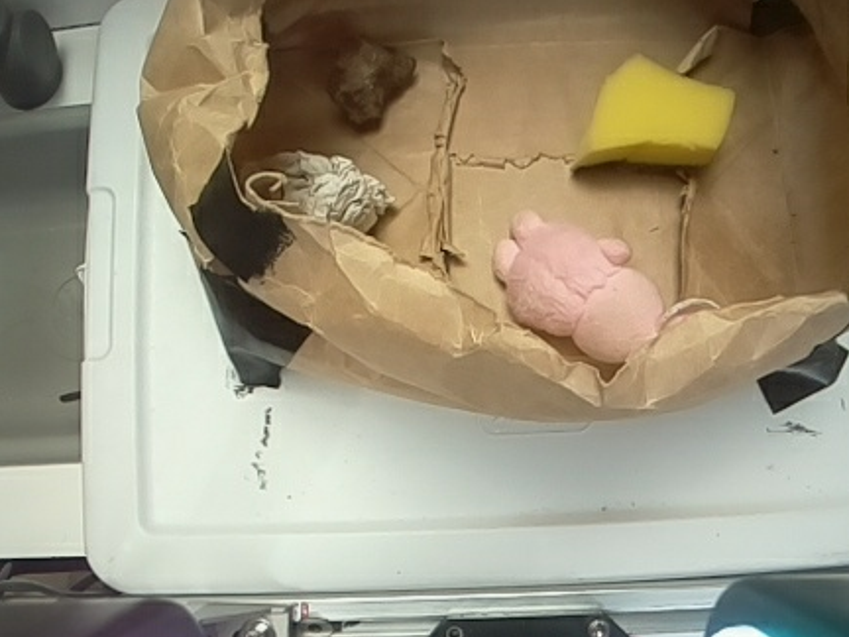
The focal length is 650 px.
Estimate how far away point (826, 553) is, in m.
0.27
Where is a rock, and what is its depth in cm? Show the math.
Location: (370, 79)
Opposite edges: (343, 112), (393, 47)
Apparent size = √((393 - 343)² + (112 - 47)²) = 82 px
True size ≈ 3.6 cm
Distance = focal length × true size / apparent size = 650 × 3.6 / 82 = 28.5 cm
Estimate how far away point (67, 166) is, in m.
0.32
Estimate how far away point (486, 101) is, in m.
0.30
